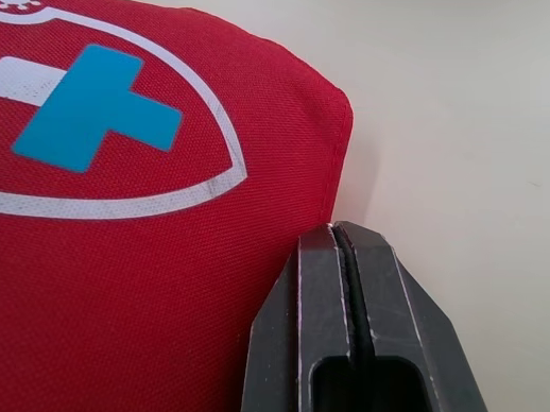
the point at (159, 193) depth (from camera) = 9.1cm
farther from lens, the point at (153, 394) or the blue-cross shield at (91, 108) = the blue-cross shield at (91, 108)
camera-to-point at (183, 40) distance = 12.1cm
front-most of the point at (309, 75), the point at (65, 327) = the point at (65, 327)
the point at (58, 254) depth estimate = 7.8cm
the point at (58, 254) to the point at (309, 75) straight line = 8.8cm
